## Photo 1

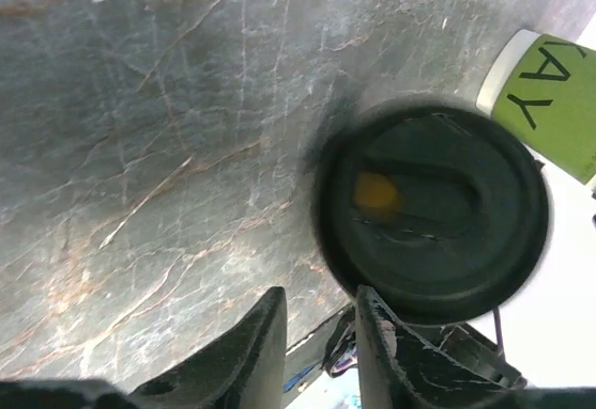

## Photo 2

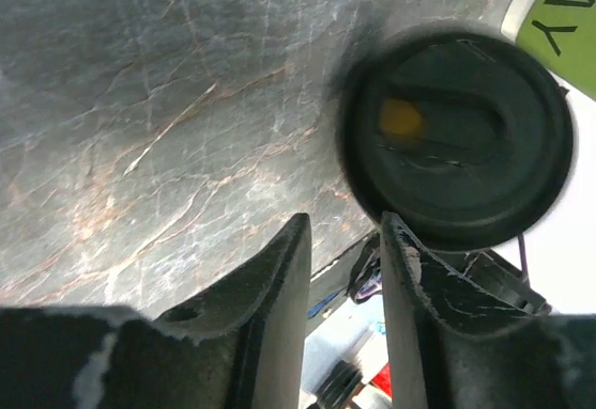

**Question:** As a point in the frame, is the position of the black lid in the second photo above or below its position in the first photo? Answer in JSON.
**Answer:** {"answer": "above"}

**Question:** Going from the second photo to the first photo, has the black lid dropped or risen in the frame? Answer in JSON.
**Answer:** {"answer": "dropped"}

